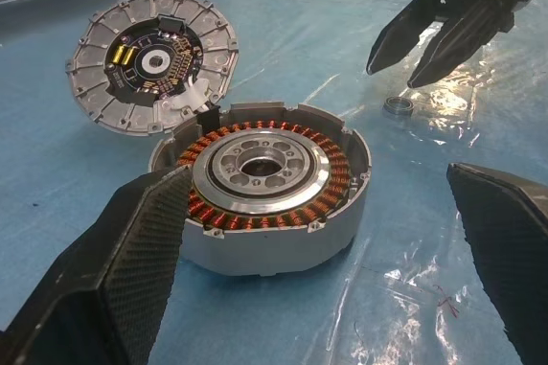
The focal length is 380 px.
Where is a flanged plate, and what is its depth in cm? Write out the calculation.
Location: (155, 59)
Edges: (77, 100), (227, 22)
Size in the image = √((227 − 77)² + (100 − 22)²) = 169 px
Real size ≈ 9.1 cm
Depth = focal length × real size ÷ size in the image = 380 × 9.1 ÷ 169 = 20.5 cm
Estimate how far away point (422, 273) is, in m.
0.152
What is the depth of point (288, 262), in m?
0.138
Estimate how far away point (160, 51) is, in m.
0.212
